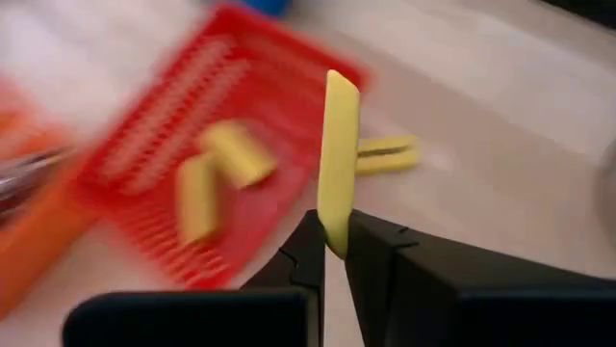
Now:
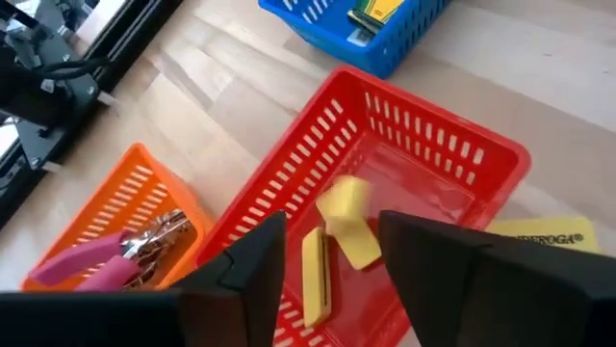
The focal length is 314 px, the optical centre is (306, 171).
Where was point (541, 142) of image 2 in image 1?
[379, 85]
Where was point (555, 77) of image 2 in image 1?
[390, 37]
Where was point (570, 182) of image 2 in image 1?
[397, 115]
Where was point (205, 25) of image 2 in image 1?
out of view
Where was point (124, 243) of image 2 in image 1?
out of view
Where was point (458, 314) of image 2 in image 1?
on the gripper
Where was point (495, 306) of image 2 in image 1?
on the gripper
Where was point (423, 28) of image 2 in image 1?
out of view
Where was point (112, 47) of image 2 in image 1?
out of view
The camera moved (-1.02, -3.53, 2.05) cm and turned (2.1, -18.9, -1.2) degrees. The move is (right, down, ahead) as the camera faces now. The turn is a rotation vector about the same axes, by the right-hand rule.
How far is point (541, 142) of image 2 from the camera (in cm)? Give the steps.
In image 1: (379, 85)
Lens distortion: small
Without the rotation = (379, 85) rotated by (-2.1, 18.9, 1.2) degrees = (503, 89)
Disparity in y = 89 - 142 = -53 px
Pixels from centre = 89 - 171 = -82 px
Depth = (focal length * move down - pixels from centre * move ahead) / disparity = (314 * (-3.53) - (-82) * 2.05) / (-53) = (-1108.42 - (-168.1)) / (-53) = -940.32 / (-53) = 17.7 cm
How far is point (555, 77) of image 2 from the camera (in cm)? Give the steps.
In image 1: (390, 37)
Lens distortion: small
Without the rotation = (390, 37) rotated by (-2.1, 18.9, 1.2) degrees = (518, 33)
Disparity in y = 33 - 77 = -44 px
Pixels from centre = 33 - 171 = -138 px
Depth = (focal length * move down - pixels from centre * move ahead) / disparity = (314 * (-3.53) - (-138) * 2.05) / (-44) = (-1108.42 - (-282.9)) / (-44) = -825.52 / (-44) = 18.8 cm
